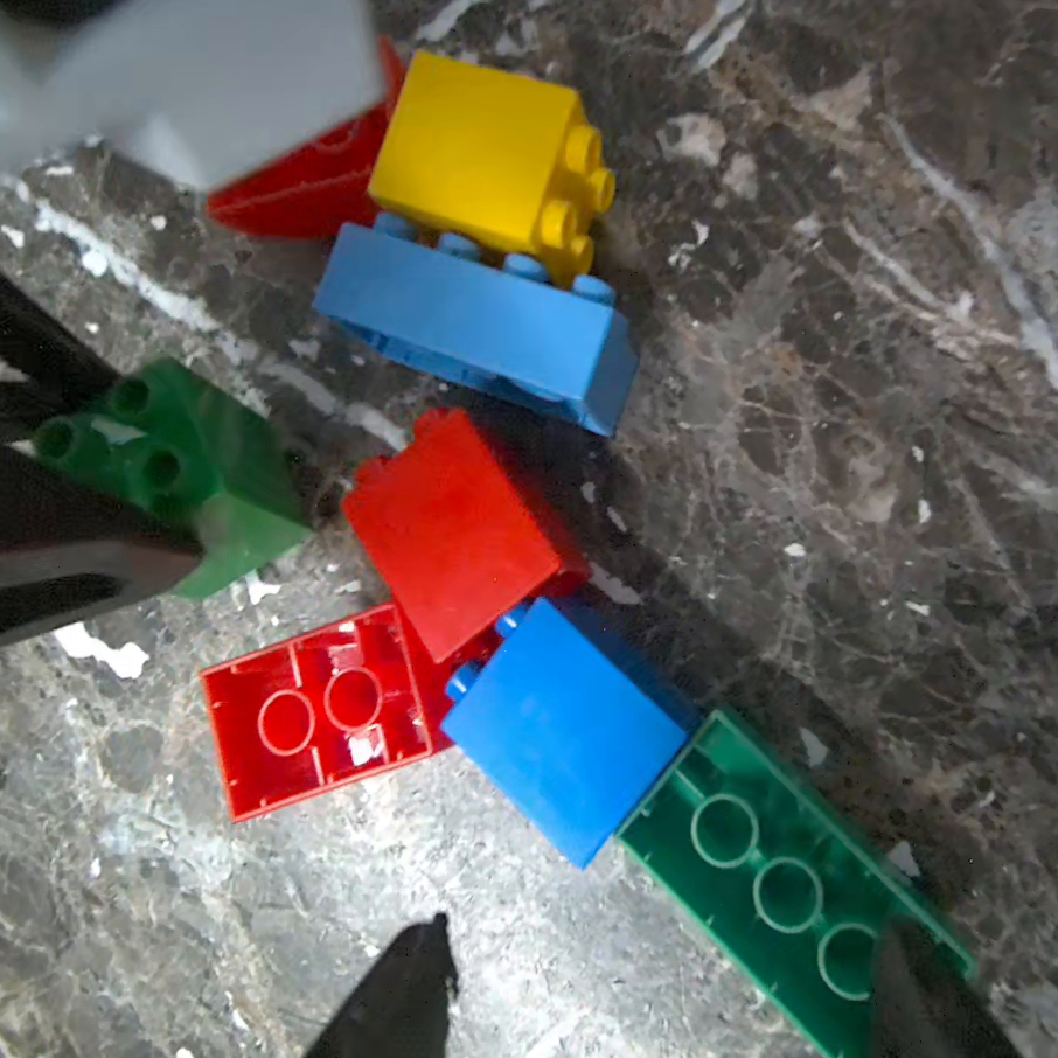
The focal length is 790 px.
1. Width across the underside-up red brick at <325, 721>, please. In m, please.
0.032 meters
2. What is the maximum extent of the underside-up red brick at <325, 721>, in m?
0.052 meters
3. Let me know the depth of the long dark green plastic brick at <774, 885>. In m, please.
0.154 meters
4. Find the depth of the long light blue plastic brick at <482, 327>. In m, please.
0.162 meters
